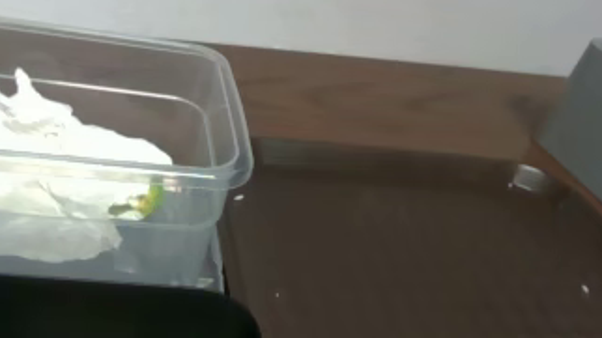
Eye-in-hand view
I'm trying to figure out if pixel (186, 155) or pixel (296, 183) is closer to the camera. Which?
pixel (186, 155)

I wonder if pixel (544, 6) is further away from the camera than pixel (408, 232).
yes

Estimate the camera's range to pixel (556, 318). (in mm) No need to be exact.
385 mm

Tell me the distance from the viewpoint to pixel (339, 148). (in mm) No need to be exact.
480 mm

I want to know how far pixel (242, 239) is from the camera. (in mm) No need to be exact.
371 mm

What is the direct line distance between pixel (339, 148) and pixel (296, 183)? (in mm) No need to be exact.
60 mm

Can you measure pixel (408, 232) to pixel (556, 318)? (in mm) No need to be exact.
101 mm

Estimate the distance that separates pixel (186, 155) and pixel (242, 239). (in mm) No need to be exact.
63 mm

